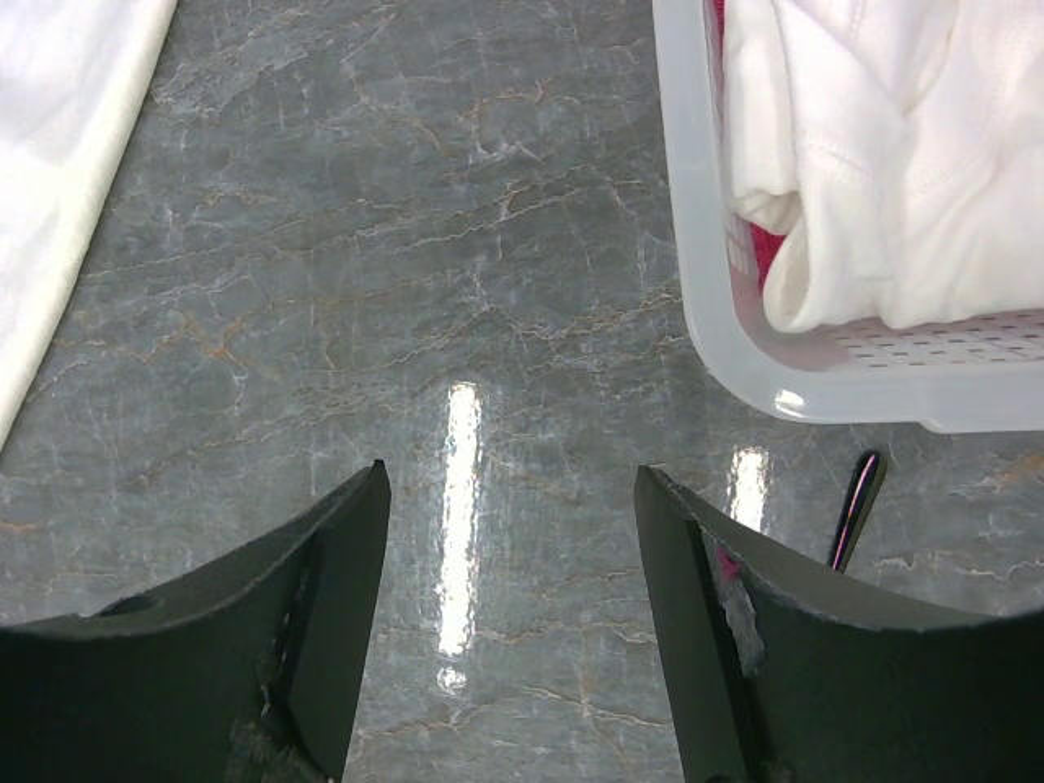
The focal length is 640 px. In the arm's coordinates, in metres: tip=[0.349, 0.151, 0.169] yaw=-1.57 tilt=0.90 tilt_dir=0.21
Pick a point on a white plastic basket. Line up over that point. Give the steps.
White plastic basket: pixel (969, 376)
Spot straight below the gripper: (598, 440)
Gap right in the picture: about 0.115 m
Gap up in the picture: about 0.025 m
Picture right, in the arm's axes = (cos(yaw), sin(yaw)) = (cos(-1.57), sin(-1.57)) = (0.001, -1.000)
Picture up, in the arm's axes = (-sin(yaw), cos(yaw)) = (1.000, 0.001)
Move = gap right * picture right + gap up * picture up = 0.115 * (0.001, -1.000) + 0.025 * (1.000, 0.001) = (0.025, -0.115) m
New position = tip + move = (0.349, 0.151) + (0.025, -0.115) = (0.374, 0.036) m
Distance to move = sqrt(0.025^2 + (-0.115)^2) = 0.118 m
Lined up before moving (within 0.02 m)? 0.118 >= 0.02, so no
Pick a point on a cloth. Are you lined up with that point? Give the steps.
Cloth: pixel (77, 57)
Spot straight below the gripper: (598, 440)
Gap right in the picture: about -0.297 m
Gap up in the picture: about 0.219 m
Picture right, in the arm's axes = (cos(yaw), sin(yaw)) = (cos(-1.57), sin(-1.57)) = (0.001, -1.000)
Picture up, in the arm's axes = (-sin(yaw), cos(yaw)) = (1.000, 0.001)
Move = gap right * picture right + gap up * picture up = -0.297 * (0.001, -1.000) + 0.219 * (1.000, 0.001) = (0.219, 0.297) m
New position = tip + move = (0.349, 0.151) + (0.219, 0.297) = (0.568, 0.448) m
Distance to move = sqrt(0.219^2 + 0.297^2) = 0.369 m
Lined up (within 0.02 m)? 0.369 >= 0.02, so no
